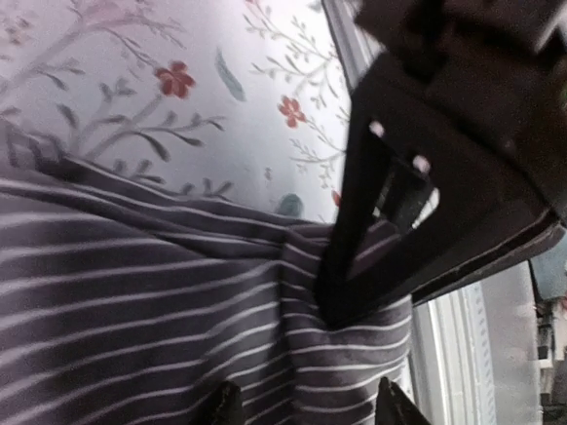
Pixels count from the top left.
gap between jaw tips and the striped cloth at (146, 296) in inches? A rough figure will do. Answer: 2 inches
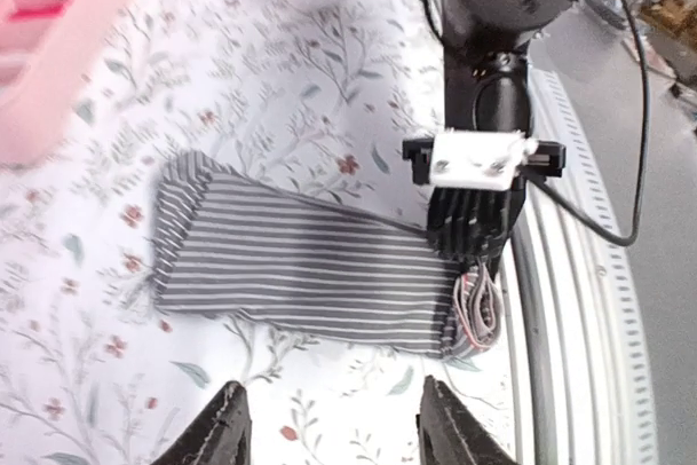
gap between jaw tips and the striped cloth at (250, 250) in inches? A rough figure will do. Answer: 7 inches
